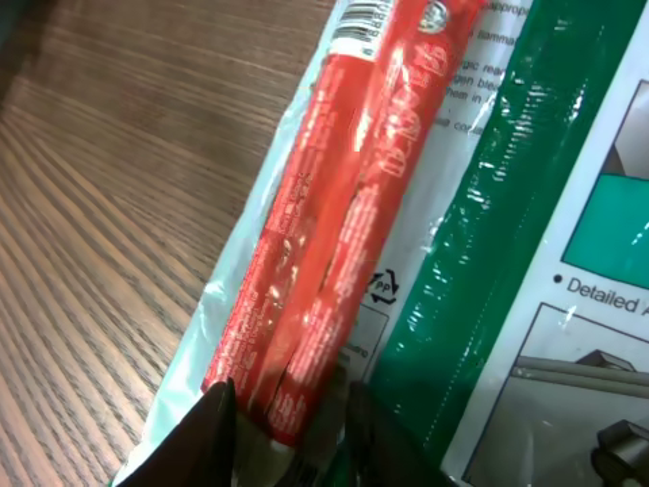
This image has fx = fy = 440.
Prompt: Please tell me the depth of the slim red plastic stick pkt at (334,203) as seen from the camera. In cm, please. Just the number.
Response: 9.5

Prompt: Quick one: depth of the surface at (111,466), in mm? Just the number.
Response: 130

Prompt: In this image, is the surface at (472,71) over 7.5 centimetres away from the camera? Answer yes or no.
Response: yes

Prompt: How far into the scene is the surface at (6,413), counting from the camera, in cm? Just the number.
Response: 15.3

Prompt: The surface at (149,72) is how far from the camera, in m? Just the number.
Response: 0.164

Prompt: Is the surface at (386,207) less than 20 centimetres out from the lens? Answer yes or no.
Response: yes

